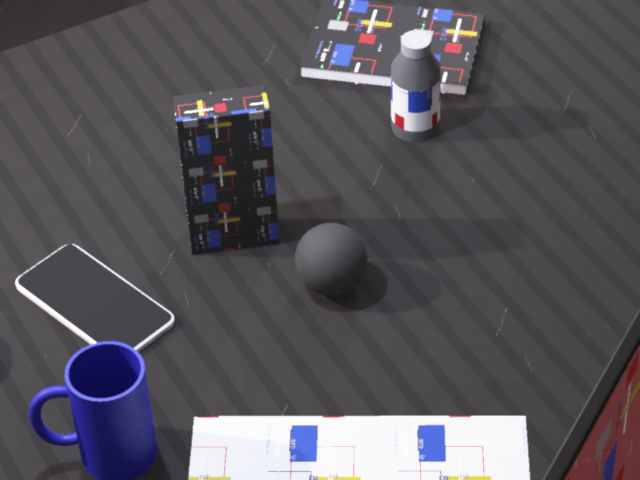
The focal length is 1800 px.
[request] Measure the straight-line distance from the box at pixel (227,169) to the bottle at pixel (415,89).
[a] 0.24 m
[b] 0.42 m
[reply] a
[request] Find the real distance, not the image one, between point (157,32) and the mug at pixel (105,423).
[a] 0.64 m
[b] 1.15 m
[reply] a
[request] which one is more distant point (615,54) or the box at pixel (227,169)
[a] point (615,54)
[b] the box at pixel (227,169)
[reply] a
